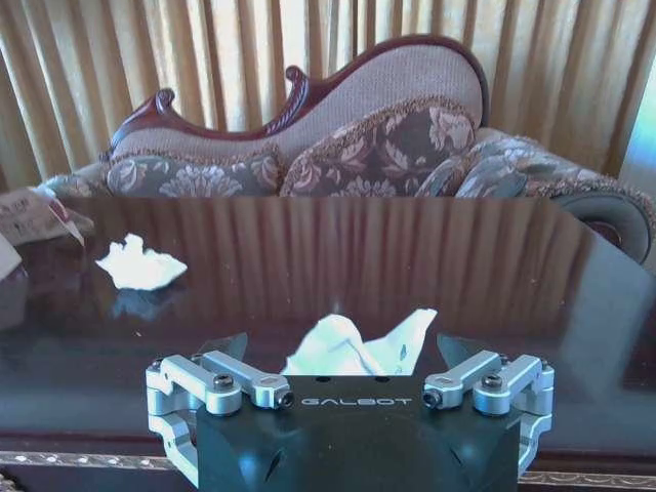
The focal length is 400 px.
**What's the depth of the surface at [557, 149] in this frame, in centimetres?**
227.6

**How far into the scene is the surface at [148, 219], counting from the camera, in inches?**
22.1

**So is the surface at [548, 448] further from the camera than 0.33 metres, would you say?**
no

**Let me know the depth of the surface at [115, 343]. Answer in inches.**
12.9

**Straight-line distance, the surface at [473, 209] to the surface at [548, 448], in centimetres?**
39.2

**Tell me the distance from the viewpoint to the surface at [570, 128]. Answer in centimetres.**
225.1

